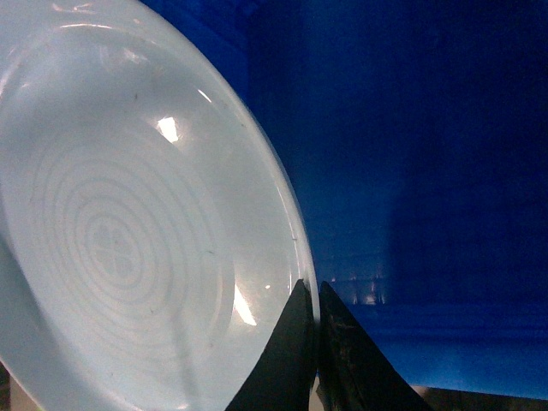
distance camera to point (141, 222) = 12.9 cm
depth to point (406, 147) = 31.1 cm
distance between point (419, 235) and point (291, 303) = 24.3 cm
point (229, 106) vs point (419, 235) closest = Point (229, 106)
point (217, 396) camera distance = 12.8 cm
